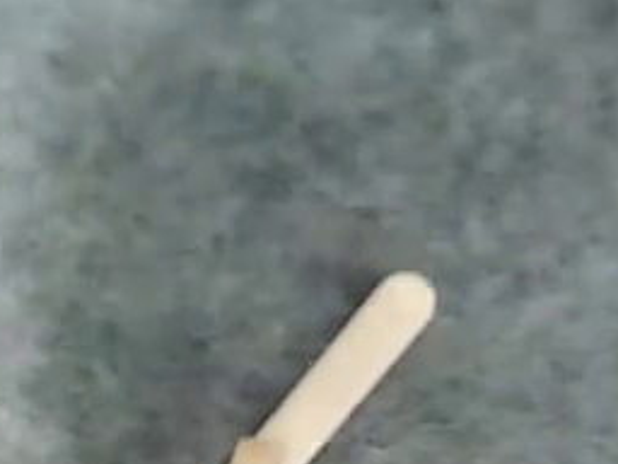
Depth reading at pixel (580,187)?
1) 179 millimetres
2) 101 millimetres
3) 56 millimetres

2)

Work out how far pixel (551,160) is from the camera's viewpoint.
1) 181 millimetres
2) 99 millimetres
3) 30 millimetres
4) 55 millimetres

2)

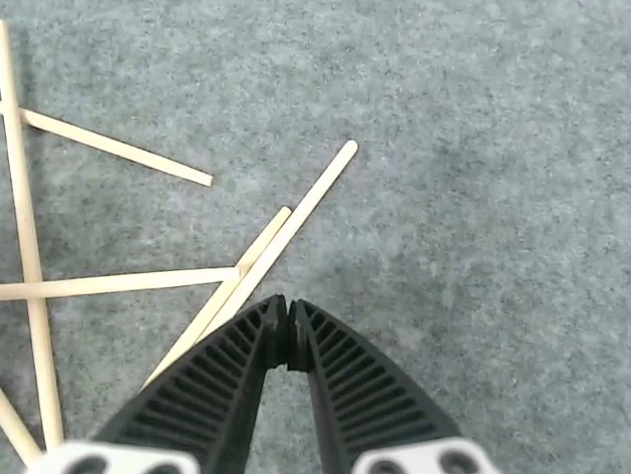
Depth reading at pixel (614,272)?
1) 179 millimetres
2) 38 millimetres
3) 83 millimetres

1)

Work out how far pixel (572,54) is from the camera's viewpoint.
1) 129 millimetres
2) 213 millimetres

2)

